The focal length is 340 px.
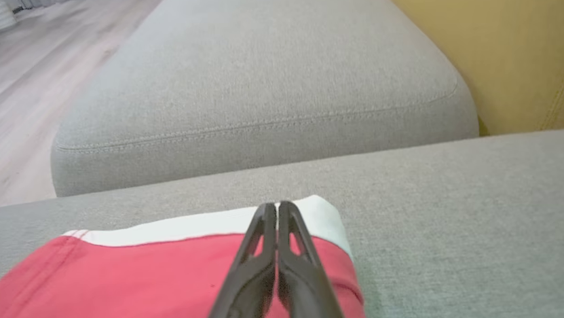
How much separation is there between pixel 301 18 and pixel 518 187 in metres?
0.426

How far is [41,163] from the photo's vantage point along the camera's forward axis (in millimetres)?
1002

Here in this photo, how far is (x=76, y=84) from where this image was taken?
1.463 metres

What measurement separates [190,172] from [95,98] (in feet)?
0.592

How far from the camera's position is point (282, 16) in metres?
0.557

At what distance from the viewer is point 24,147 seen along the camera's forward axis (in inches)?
42.98

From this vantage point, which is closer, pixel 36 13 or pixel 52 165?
pixel 52 165

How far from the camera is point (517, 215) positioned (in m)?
0.192

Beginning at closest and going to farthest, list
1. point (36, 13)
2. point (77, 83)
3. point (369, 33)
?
point (369, 33)
point (77, 83)
point (36, 13)

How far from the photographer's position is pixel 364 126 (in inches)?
15.04

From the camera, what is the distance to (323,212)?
6.22 inches

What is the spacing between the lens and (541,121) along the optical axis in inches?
15.32

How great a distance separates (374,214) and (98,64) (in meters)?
1.779

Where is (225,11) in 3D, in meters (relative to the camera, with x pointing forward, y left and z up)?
(0.623, 0.102, 0.265)

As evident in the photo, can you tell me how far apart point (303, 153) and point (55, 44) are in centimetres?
226.5

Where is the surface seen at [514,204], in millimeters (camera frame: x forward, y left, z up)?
(200, -139, -28)

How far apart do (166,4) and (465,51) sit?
2.081 feet

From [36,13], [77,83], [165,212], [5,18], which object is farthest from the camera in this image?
[36,13]

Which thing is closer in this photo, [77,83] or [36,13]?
[77,83]

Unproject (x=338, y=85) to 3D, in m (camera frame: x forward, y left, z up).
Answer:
(0.400, -0.066, 0.085)

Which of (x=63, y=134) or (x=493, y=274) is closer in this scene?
(x=493, y=274)

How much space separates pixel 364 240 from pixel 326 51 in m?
0.324

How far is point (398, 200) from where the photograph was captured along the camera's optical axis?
215mm
